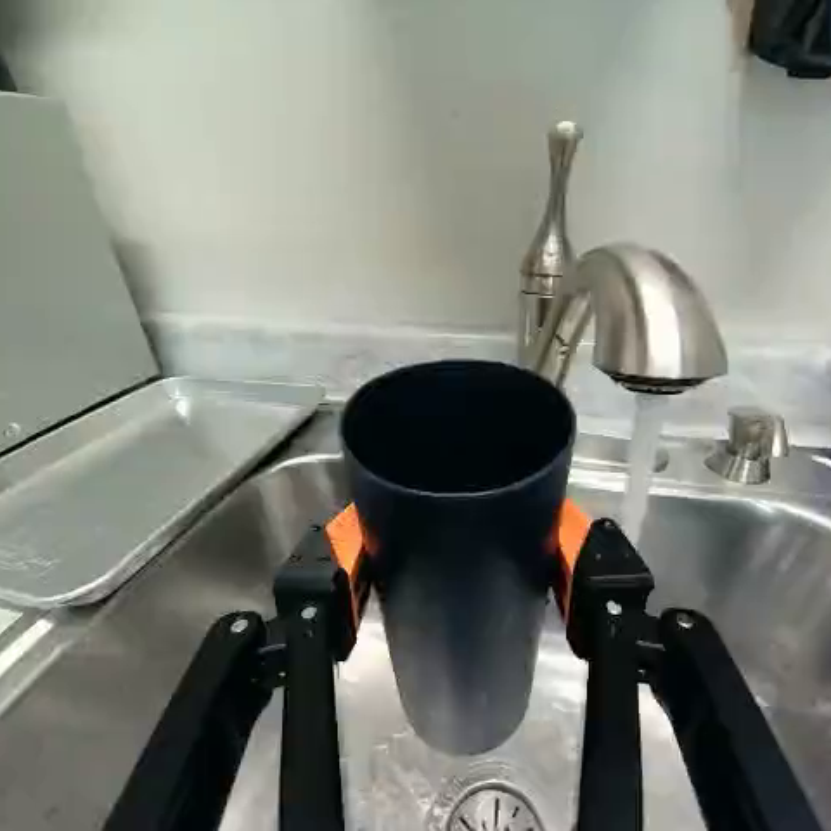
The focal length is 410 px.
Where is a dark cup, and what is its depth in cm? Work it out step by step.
Position in the image: (459, 445)
Edge pixels: (415, 728), (467, 361)
Span in pixels = sqrt((467 - 415)^2 + (728 - 361)^2) = 371 px
Real span: about 15.8 cm
Depth = focal length * real span / span in pixels = 410 * 15.8 / 371 = 17.5 cm
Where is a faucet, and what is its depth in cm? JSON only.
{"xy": [658, 341], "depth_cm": 16.0}
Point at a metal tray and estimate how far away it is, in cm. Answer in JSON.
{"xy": [47, 528], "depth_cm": 31.9}
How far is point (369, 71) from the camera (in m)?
0.384
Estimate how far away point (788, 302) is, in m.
0.412
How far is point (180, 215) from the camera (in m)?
0.487
